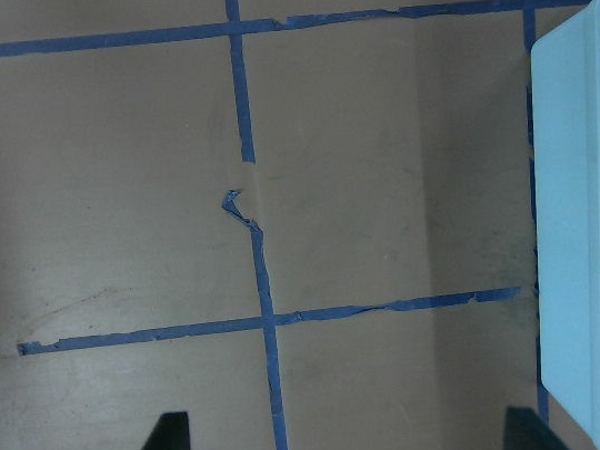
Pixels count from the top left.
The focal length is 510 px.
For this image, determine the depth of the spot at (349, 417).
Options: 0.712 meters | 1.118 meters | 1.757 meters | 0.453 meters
0.453 meters
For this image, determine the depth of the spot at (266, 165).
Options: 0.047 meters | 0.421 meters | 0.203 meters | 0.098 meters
0.421 meters
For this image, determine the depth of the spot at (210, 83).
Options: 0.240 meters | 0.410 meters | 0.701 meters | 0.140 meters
0.410 meters
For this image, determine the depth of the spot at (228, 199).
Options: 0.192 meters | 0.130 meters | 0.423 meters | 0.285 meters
0.423 meters
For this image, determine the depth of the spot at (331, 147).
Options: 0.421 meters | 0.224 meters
0.421 meters
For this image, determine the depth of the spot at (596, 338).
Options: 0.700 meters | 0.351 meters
0.351 meters
